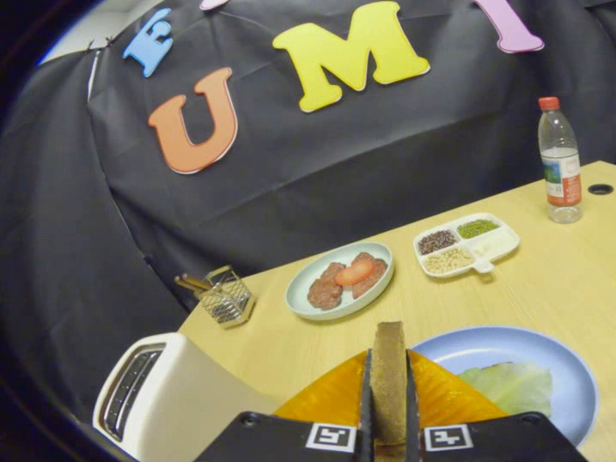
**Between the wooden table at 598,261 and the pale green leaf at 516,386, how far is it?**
Best guess: 24.7cm.

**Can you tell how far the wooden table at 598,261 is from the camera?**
About 20.1cm.

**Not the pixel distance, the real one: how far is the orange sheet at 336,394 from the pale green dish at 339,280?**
The distance is about 37.5cm.

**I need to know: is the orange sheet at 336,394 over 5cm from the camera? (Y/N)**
Y.

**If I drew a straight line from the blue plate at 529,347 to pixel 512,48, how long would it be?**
Close to 83.2cm.

